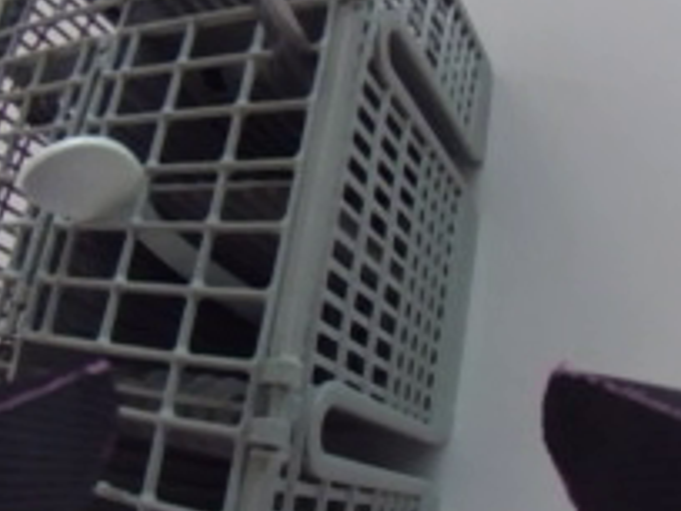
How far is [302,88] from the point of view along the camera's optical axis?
0.170 meters

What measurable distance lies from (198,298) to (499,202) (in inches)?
5.61

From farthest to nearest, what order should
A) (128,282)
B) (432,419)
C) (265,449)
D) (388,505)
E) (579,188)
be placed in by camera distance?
(579,188) > (432,419) > (388,505) > (128,282) > (265,449)

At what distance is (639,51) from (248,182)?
17.6 cm

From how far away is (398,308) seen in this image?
0.199m

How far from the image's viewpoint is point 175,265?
17.1 centimetres

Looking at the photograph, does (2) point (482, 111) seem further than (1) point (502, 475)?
Yes

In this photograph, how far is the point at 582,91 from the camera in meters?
0.266

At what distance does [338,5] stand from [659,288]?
0.139 meters

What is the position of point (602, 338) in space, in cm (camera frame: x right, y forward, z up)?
(8.4, 23.3, -2.8)

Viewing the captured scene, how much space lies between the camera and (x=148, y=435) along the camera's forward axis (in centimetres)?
15.1

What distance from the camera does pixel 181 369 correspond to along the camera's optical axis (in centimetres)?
15.1

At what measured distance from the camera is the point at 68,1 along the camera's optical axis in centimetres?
22.0

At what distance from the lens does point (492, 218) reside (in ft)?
0.868

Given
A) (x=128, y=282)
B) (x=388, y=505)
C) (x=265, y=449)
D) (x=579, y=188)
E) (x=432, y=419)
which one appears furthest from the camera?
(x=579, y=188)

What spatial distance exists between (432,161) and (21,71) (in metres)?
0.132

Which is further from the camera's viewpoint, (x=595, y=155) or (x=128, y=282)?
(x=595, y=155)

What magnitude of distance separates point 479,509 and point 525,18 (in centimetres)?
18.8

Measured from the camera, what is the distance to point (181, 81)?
0.180m

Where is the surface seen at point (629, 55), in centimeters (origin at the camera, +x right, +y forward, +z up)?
(10.9, 26.3, 7.4)

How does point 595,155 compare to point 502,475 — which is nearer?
point 502,475

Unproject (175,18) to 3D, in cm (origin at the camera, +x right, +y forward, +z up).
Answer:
(-4.5, 19.3, 6.4)

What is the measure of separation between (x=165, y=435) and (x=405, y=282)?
82 millimetres
